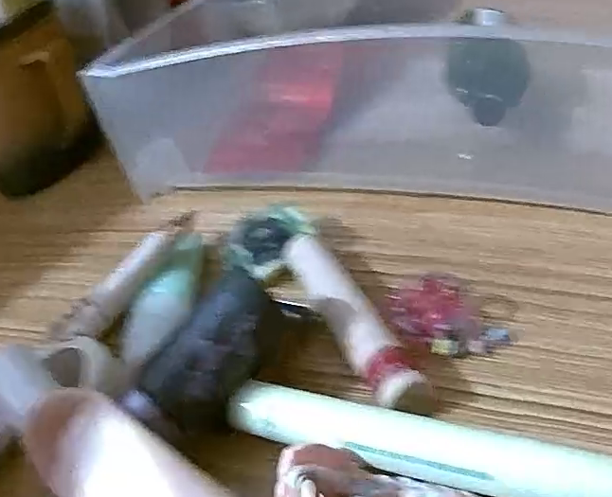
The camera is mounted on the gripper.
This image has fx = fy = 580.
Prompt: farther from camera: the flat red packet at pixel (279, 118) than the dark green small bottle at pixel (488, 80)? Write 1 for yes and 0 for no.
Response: 1

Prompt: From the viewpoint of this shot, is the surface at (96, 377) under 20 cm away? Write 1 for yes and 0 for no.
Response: 1

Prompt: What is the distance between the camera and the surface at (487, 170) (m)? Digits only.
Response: 0.215

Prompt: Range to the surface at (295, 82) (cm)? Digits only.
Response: 22.4

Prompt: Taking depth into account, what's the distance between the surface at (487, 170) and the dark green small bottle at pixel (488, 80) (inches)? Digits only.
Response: 1.6

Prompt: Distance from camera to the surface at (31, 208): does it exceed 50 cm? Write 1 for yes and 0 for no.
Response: 0

